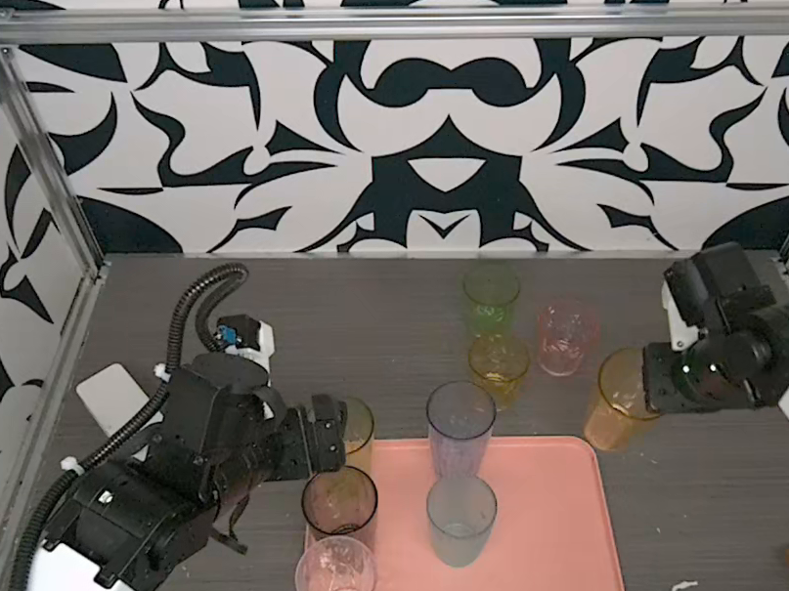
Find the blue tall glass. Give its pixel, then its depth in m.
(460, 424), 0.869 m
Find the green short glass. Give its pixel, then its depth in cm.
(492, 289), 107.7 cm
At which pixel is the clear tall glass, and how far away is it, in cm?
(336, 574), 82.8 cm
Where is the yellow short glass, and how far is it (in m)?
(487, 362), 1.020 m
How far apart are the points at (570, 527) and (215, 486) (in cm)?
52.6
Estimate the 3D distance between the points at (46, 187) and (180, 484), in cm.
80.2
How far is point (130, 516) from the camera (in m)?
0.475
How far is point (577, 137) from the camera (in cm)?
112.0
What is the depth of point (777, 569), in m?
0.907
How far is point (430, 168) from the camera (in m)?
1.161
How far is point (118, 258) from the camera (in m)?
1.265
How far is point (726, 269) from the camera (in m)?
0.605
